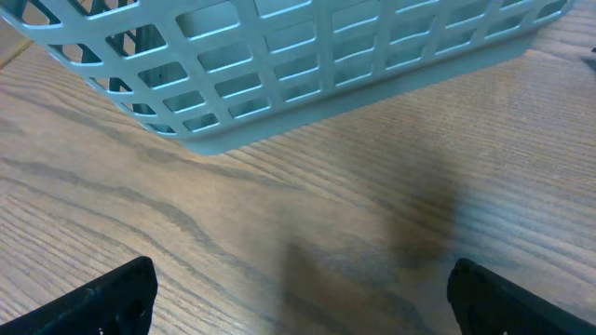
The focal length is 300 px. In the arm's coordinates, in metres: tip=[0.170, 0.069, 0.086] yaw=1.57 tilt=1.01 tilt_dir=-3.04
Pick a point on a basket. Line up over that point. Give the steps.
Basket: pixel (226, 71)
Going straight down, the gripper lands at: (323, 310)
Error right in the image ~ -0.040 m
Error up in the image ~ 0.108 m
Image right, in the arm's axes = (cos(yaw), sin(yaw)) = (cos(1.57), sin(1.57)) = (0.001, 1.000)
Image up, in the arm's axes = (-sin(yaw), cos(yaw)) = (-1.000, 0.001)
Move = error right * image right + error up * image up = -0.040 * (0.001, 1.000) + 0.108 * (-1.000, 0.001) = (-0.108, -0.040) m
New position = tip + move = (0.170, 0.069) + (-0.108, -0.040) = (0.062, 0.029) m
Distance to move = sqrt((-0.108)**2 + (-0.040)**2) = 0.115 m
Lined up before the move (within 0.02 m)? 0.115 >= 0.02, so no
